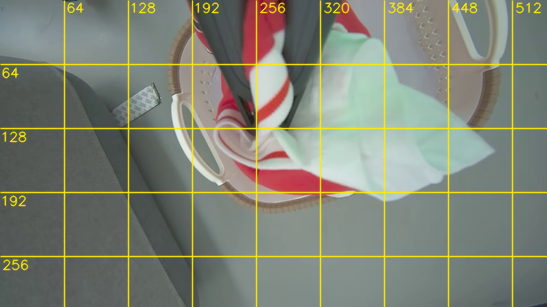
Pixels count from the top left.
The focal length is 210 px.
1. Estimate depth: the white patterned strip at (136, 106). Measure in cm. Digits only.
43.1
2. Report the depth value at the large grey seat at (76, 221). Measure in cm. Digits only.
26.2
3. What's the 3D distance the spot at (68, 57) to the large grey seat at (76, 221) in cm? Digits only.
39.5
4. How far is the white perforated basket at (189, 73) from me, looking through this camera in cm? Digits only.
25.0
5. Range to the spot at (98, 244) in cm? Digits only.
27.6
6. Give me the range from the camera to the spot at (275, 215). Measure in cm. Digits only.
41.6
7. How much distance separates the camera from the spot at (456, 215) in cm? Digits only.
35.1
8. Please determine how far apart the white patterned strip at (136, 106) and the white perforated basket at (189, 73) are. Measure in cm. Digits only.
25.9
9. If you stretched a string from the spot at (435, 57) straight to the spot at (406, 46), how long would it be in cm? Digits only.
4.1
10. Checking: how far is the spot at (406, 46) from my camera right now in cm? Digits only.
26.4
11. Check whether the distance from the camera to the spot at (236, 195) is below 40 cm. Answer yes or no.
yes
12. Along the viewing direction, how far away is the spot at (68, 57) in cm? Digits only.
43.8
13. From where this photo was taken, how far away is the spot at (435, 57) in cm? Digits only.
23.6
